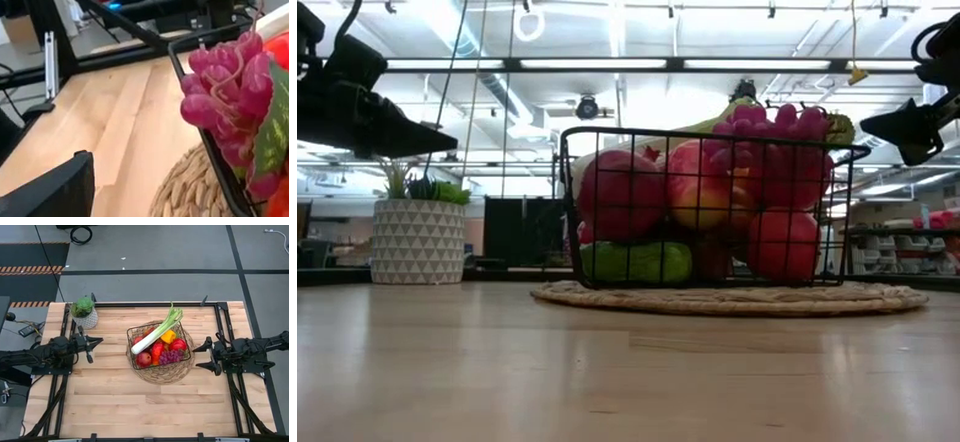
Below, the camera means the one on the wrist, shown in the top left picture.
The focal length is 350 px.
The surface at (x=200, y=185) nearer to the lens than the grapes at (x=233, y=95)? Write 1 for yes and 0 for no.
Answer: 0
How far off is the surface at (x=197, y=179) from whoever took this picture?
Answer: about 364 mm
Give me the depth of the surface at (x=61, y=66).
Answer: about 804 mm
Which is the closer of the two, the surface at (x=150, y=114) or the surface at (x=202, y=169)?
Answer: the surface at (x=202, y=169)
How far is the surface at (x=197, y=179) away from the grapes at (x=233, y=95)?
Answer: about 207 mm
